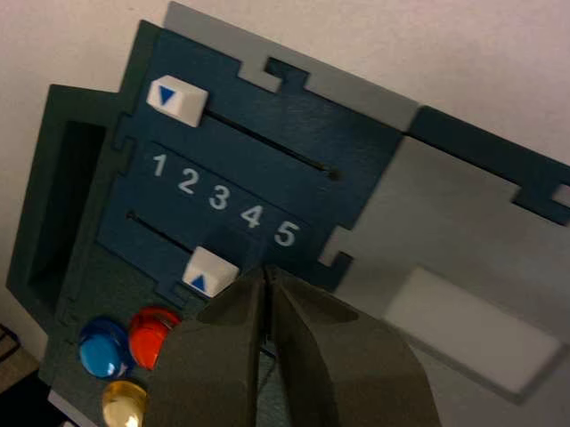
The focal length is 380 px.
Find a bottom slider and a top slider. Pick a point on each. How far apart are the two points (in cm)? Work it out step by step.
Bottom slider: at (210, 272), depth ≈ 14.3 cm
Top slider: at (176, 100), depth ≈ 13.3 cm
Gap in the image plane ≈ 6.3 cm
Depth gap = 14.3 − 13.3 = 1.0 cm
Distance = √(gap in the image plane² + depth gap²) = √(6.3² + 1.0²) = 6.4 cm
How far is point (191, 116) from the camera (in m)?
0.139
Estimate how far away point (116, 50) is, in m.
0.254
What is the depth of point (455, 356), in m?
0.130
